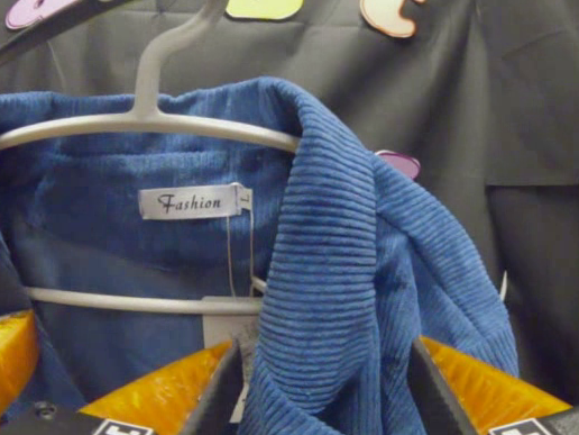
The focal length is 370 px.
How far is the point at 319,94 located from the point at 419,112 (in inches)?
10.09

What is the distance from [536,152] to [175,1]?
3.032 ft

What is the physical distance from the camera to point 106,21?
616 mm

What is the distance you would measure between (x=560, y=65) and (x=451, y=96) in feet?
1.061

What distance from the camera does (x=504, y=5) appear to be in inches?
26.99

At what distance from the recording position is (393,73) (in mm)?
778

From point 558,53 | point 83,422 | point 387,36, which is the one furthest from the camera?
point 387,36

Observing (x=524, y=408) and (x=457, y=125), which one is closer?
(x=524, y=408)

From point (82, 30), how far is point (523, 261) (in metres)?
1.212

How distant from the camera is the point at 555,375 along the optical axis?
572 millimetres

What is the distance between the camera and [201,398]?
0.102 metres

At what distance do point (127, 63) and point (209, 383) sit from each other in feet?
2.519

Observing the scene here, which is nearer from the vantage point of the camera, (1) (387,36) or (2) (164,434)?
(2) (164,434)

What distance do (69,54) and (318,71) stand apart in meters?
0.582

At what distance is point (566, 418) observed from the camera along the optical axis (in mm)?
57

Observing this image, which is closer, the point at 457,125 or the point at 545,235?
the point at 545,235

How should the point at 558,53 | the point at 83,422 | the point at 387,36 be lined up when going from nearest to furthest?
the point at 83,422, the point at 558,53, the point at 387,36

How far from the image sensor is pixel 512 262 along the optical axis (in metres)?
0.767

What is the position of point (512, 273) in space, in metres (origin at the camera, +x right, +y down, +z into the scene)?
(0.565, 0.170, 0.773)

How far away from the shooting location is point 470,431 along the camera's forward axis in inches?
2.79

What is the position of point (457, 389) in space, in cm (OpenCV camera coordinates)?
(5.4, 6.6, 9.6)

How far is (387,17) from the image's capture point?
740 millimetres

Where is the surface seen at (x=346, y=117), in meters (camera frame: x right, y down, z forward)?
(0.126, -0.257, 0.771)
